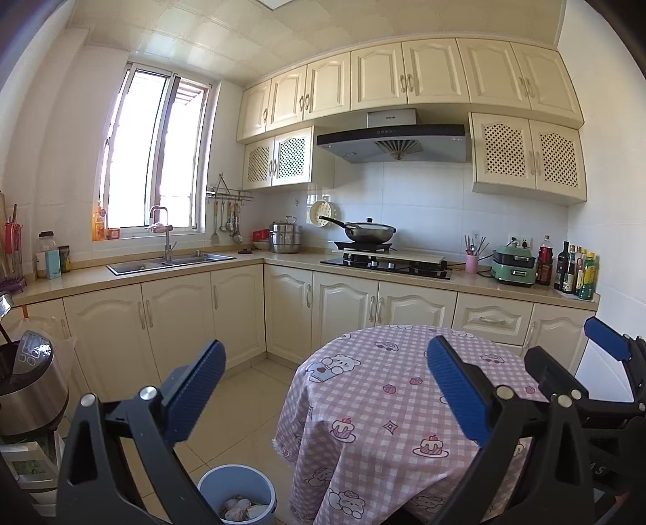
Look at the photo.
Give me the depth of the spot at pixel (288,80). 1.55 meters
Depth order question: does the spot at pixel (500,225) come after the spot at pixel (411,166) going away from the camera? Nope
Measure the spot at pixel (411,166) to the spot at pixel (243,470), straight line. 1.95 meters
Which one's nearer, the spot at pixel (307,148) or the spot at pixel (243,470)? The spot at pixel (243,470)
